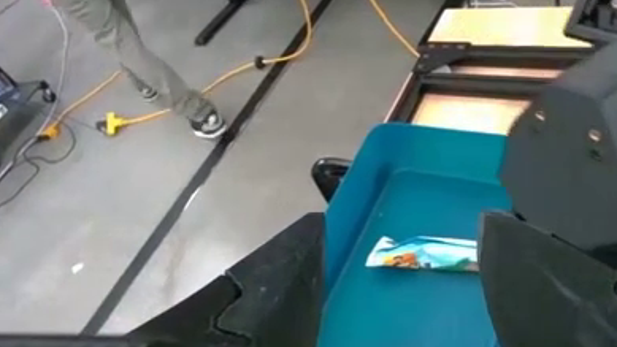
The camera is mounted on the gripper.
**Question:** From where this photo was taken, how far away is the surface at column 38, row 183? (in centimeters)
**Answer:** 259.5

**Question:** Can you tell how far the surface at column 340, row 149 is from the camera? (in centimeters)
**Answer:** 193.6

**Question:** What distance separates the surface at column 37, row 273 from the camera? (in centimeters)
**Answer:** 214.5

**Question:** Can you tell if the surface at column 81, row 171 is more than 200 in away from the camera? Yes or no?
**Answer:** No.

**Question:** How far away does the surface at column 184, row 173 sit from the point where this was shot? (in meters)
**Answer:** 2.216

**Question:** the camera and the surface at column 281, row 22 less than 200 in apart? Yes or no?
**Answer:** Yes.

